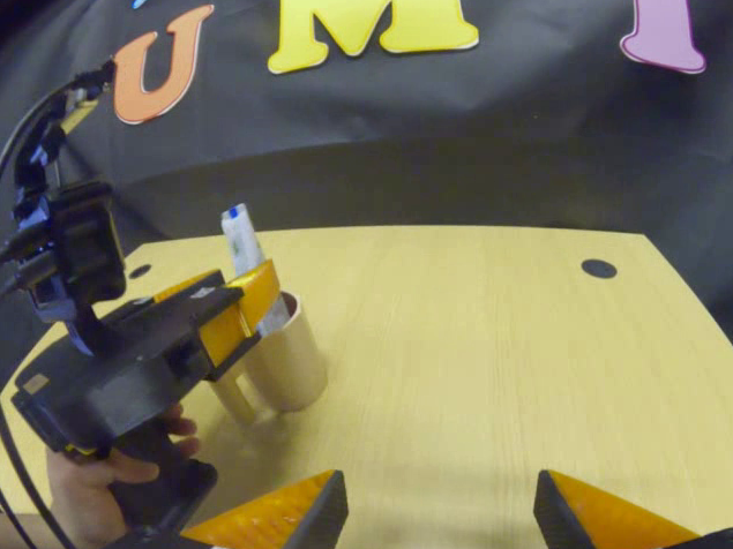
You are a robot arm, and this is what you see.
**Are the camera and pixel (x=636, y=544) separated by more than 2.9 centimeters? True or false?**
true

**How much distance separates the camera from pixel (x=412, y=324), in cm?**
42.3

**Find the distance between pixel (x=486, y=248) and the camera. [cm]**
56.6

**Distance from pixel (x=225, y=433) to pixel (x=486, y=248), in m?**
0.472

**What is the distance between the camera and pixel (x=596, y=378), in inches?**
11.8

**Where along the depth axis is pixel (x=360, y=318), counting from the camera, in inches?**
17.6

